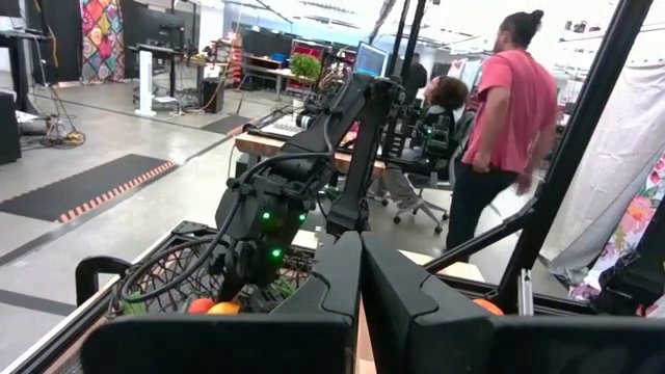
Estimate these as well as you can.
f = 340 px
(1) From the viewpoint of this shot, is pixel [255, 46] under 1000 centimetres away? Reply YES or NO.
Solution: YES
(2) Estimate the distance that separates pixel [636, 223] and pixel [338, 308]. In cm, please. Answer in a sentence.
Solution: The segment joining pixel [636, 223] and pixel [338, 308] has a length of 311.4 centimetres.
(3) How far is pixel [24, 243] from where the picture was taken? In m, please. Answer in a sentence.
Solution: From the lens, pixel [24, 243] is about 1.909 metres away.
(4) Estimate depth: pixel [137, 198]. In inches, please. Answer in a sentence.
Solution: From where the picture was taken, pixel [137, 198] is about 104.1 inches away.
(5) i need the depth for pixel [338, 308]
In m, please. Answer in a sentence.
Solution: From the lens, pixel [338, 308] is about 0.060 metres away.
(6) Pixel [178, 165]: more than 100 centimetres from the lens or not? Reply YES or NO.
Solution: YES
